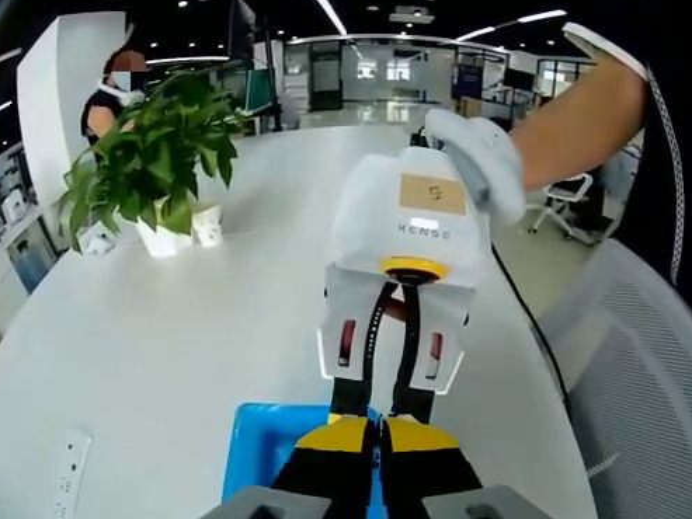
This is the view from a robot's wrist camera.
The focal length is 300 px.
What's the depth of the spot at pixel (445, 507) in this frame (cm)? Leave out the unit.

4

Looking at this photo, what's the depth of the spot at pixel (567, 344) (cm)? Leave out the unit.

28

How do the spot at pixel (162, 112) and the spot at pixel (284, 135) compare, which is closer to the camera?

spot at pixel (162, 112)

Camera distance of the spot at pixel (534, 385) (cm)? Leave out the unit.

26

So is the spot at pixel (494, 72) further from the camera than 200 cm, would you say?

Yes

